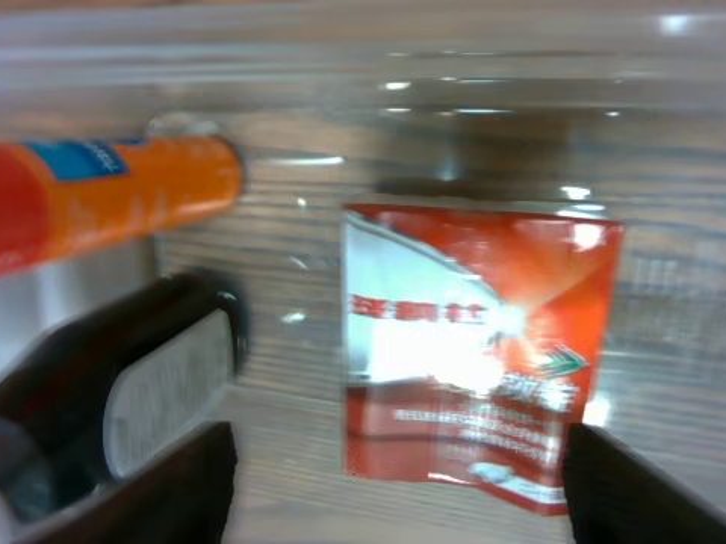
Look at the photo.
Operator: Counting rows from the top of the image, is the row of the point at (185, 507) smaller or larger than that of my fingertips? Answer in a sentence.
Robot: The row number is larger for the point at (185, 507).
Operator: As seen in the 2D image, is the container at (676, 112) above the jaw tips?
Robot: Yes.
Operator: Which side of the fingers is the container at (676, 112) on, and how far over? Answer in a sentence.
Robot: To be in line with the container at (676, 112), the fingertips should slide 3.2 in right.
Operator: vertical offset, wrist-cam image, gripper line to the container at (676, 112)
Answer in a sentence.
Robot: In the eye-in-hand camera, the up/down gap between the gripper's aim and the container at (676, 112) is 2.1 in up.
